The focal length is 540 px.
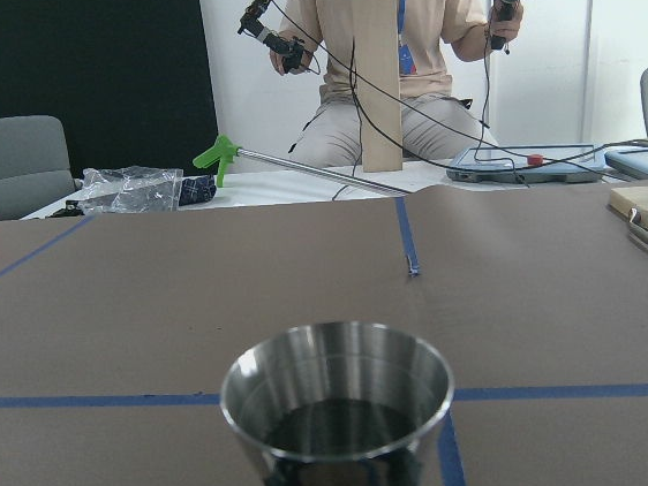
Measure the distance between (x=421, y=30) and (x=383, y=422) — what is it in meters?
1.659

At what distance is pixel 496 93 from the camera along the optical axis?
2.471m

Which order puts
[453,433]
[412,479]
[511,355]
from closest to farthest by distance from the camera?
[412,479], [453,433], [511,355]

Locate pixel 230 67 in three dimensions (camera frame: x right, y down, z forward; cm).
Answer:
(-42.8, -80.0, 243.6)

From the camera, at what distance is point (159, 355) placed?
1.167 ft

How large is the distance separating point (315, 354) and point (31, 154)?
248.2 cm

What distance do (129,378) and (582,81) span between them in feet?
8.505

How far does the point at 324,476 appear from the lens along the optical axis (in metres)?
0.103

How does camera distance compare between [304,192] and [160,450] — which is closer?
[160,450]

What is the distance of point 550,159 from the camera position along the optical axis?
3.422 feet

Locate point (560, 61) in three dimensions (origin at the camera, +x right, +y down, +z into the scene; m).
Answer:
(1.057, -0.811, 2.407)

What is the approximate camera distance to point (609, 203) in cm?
56.5

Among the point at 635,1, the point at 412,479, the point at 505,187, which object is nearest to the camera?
the point at 412,479

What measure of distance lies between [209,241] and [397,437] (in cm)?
46.4

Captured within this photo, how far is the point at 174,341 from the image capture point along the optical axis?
1.222 feet

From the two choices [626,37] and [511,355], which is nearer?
[511,355]

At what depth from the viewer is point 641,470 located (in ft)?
0.754

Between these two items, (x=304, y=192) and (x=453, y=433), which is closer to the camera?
(x=453, y=433)

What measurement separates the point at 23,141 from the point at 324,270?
220.2 centimetres

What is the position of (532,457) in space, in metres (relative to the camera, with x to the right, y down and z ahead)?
(0.094, 0.097, 0.242)

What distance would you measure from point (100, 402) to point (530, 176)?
92.7cm

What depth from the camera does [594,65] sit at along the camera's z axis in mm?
2401

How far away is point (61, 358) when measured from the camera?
1.188 ft
